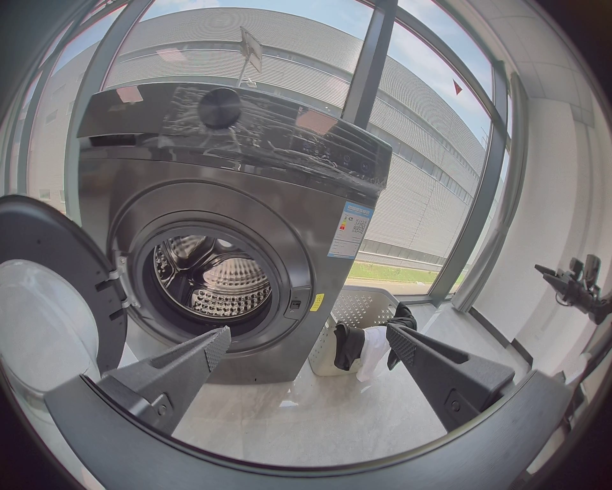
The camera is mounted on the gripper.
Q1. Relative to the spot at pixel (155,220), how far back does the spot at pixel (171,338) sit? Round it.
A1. By about 4 inches.

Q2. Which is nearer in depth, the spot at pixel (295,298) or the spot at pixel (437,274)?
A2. The spot at pixel (295,298) is closer to the camera.

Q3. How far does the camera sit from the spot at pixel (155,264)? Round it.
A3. 12 inches from the camera.

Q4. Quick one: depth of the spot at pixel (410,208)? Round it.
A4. Close to 39 inches.

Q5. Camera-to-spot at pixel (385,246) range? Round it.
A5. It's roughly 43 inches from the lens.

